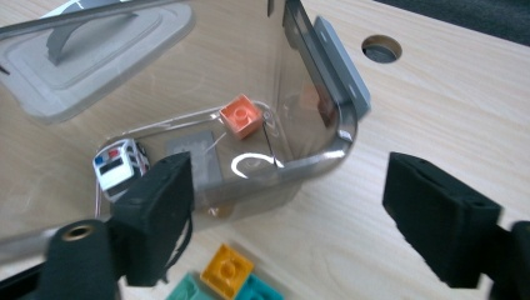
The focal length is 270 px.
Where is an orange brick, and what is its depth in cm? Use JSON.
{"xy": [241, 115], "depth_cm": 27.9}
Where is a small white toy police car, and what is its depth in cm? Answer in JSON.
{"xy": [118, 164], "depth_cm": 23.5}
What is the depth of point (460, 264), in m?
0.067
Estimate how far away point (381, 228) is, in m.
0.245
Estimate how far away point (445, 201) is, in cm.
6.9
